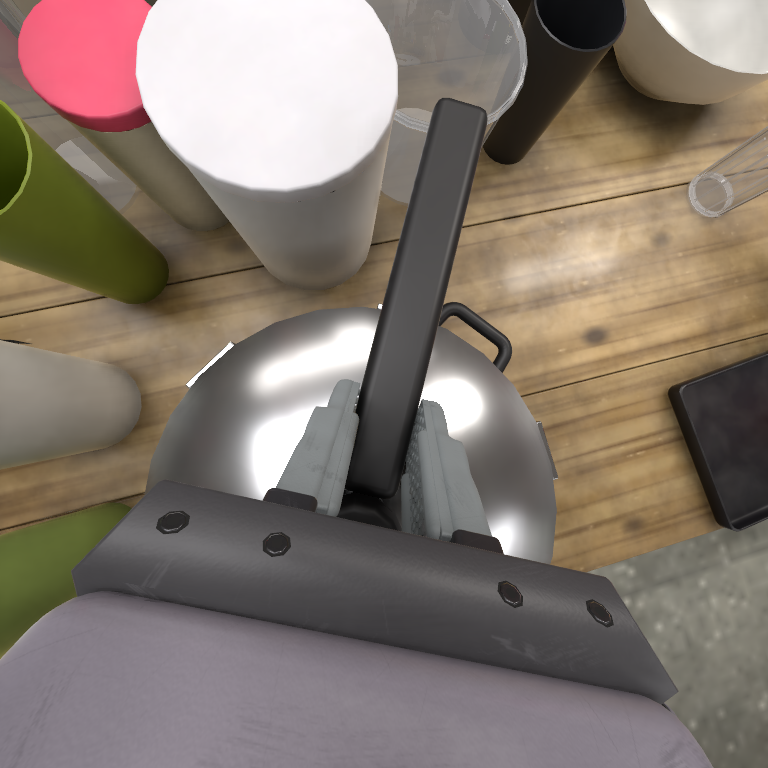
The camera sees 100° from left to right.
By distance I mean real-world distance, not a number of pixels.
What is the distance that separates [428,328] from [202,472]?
0.446 ft

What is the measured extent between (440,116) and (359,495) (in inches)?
7.09

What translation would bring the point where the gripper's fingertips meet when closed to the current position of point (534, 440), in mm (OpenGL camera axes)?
(89, -18, -36)

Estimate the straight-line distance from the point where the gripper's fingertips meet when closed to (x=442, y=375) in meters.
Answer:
0.045

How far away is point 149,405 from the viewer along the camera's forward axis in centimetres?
32.3

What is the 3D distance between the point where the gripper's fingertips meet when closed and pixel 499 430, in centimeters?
7.0

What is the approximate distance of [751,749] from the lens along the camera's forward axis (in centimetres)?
114.8

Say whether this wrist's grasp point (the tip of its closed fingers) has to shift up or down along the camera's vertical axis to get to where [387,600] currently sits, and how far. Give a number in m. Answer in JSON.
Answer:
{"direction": "down", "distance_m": 0.020}

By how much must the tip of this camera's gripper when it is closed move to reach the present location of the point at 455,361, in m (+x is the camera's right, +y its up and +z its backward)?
(0.041, 0.028, -0.032)

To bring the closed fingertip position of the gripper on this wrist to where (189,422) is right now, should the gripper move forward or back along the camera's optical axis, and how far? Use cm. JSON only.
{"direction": "forward", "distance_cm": 2.2}

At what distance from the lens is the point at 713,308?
0.386 m

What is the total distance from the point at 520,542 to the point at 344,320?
0.158 m

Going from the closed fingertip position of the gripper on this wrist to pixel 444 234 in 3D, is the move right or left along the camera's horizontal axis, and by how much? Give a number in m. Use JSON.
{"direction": "right", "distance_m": 0.028}

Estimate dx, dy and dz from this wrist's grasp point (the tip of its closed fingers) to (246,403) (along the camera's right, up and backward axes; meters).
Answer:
(-0.073, 0.005, -0.016)

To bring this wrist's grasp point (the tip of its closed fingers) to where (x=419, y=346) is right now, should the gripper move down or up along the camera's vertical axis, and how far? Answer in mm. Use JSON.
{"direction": "up", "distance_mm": 32}

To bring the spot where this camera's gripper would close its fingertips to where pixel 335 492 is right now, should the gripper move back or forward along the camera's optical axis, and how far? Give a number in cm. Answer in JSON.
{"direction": "back", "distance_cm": 6.9}

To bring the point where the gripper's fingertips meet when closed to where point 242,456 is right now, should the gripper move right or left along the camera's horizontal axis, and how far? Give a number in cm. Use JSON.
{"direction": "left", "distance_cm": 7.2}

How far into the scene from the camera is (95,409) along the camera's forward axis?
26.3 centimetres

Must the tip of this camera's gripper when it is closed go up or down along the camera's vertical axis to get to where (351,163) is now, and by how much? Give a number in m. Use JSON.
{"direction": "up", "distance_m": 0.139}

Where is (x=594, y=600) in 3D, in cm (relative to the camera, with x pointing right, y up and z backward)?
(4.1, -4.2, -6.2)
